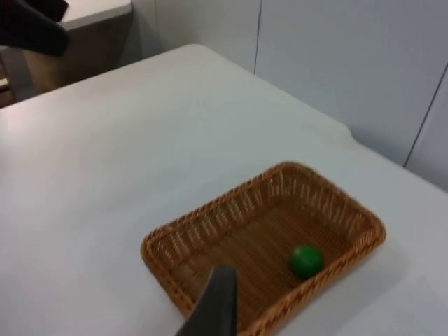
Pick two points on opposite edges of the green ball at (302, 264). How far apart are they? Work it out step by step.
Real size: about 4.4 cm
Edges: (294, 273), (317, 250)
Size in the image = sqrt((317 - 294)^2 + (273 - 250)^2) = 33 px
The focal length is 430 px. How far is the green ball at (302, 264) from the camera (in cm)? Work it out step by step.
Depth = focal length * real size / size in the image = 430 * 4.4 / 33 = 57.3 cm
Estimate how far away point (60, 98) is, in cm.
88.5
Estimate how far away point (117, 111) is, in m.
0.86
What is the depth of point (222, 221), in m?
0.61
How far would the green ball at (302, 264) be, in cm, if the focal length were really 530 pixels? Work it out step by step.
Depth = focal length * real size / size in the image = 530 * 4.4 / 33 = 70.7 cm
